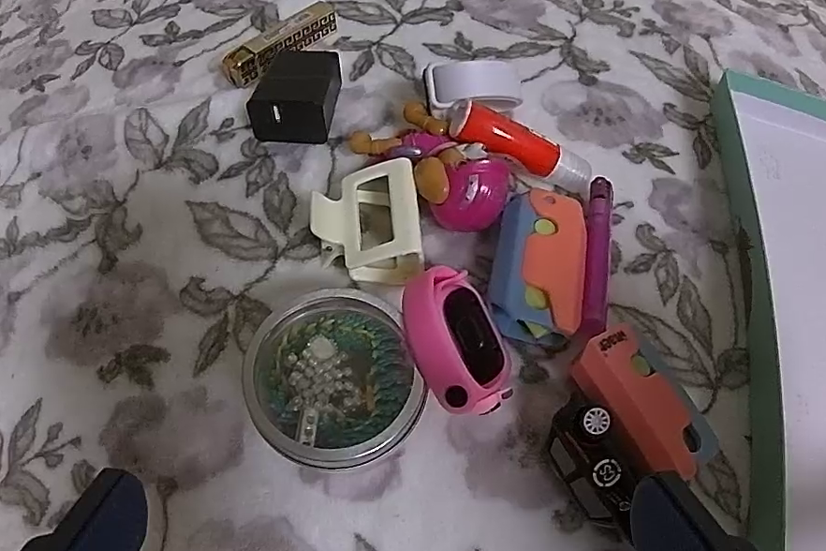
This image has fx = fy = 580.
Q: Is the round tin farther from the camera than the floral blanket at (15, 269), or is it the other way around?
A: the floral blanket
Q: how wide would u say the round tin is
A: about 64 mm
